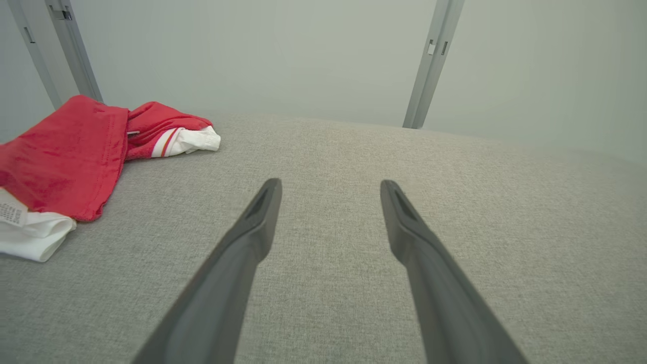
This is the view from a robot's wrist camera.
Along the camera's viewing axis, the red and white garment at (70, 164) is 243 millimeters out.
